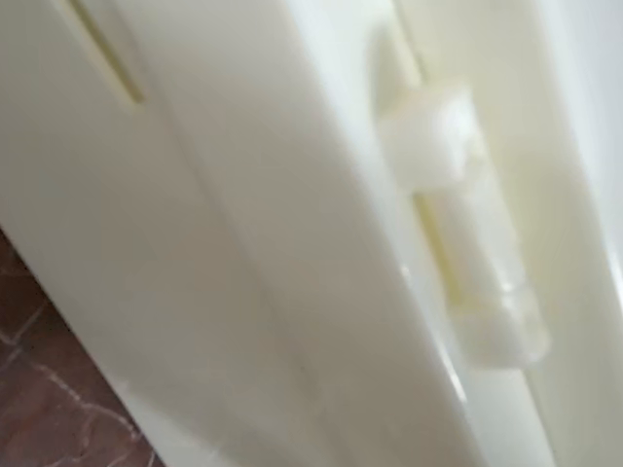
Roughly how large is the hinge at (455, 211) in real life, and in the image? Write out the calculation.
Actual size ≈ 3.3 cm
Edge pixels: (415, 89), (507, 368)
Size in the image = √((507 - 415)² + (368 - 89)²) = 294 px
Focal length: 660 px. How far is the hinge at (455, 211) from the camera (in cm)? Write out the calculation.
Distance from the camera = focal length × actual size / size in the image = 660 × 3.3 / 294 = 7.4 cm
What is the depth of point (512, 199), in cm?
7.2
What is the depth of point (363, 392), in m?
0.09
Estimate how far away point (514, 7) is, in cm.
6.4
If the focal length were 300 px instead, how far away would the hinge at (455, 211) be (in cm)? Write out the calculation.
Distance from the camera = focal length × actual size / size in the image = 300 × 3.3 / 294 = 3.4 cm
